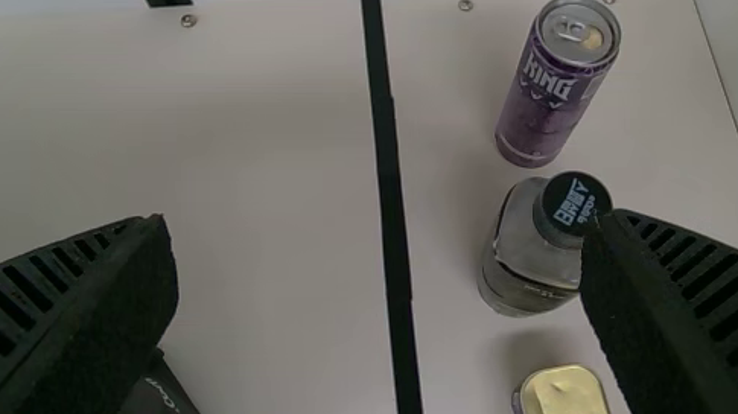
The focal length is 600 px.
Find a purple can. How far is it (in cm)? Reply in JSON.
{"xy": [569, 54], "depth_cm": 36.9}
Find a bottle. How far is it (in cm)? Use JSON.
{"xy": [530, 274], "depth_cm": 34.7}
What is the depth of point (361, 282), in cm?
46.0
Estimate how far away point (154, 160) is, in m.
0.49
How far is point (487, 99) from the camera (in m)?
0.53
